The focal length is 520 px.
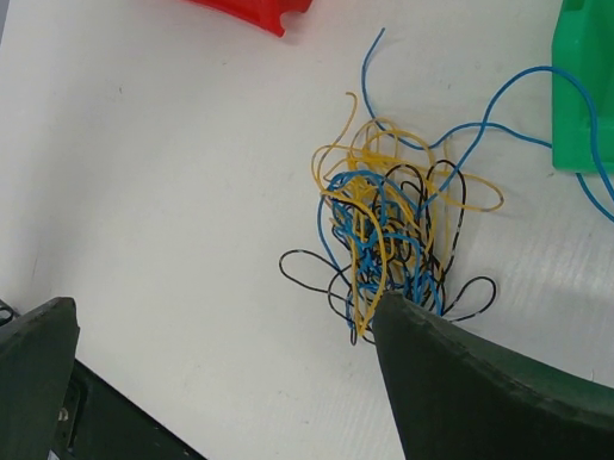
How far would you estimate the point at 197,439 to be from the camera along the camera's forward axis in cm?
39.6

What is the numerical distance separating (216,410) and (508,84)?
0.976 feet

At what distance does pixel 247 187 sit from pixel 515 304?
20.1 centimetres

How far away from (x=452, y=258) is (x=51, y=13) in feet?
1.786

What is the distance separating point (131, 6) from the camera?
49.5cm

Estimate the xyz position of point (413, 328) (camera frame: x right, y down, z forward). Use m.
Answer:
(0.024, 0.023, 0.124)

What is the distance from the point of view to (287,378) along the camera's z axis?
0.360m

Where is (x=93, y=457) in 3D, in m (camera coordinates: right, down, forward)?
(-0.204, 0.218, 0.462)

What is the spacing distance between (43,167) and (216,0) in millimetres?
307

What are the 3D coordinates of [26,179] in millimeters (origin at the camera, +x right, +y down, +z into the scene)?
(-336, -61, 575)

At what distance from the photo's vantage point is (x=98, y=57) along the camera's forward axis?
0.517m

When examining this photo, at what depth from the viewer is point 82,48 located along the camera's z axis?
535mm

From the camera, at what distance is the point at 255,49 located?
0.405m

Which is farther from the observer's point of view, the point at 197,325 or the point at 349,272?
the point at 197,325

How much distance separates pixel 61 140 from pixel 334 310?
382 mm

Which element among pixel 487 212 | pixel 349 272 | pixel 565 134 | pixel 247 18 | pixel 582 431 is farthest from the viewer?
pixel 247 18

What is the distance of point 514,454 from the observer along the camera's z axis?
82 mm

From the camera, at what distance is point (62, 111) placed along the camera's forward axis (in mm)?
546

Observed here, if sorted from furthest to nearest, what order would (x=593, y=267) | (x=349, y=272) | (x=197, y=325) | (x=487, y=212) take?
(x=197, y=325) → (x=349, y=272) → (x=487, y=212) → (x=593, y=267)

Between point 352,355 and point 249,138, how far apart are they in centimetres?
18.0

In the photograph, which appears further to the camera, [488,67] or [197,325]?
[197,325]

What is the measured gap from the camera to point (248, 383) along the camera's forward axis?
0.377m

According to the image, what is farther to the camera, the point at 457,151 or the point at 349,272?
the point at 349,272
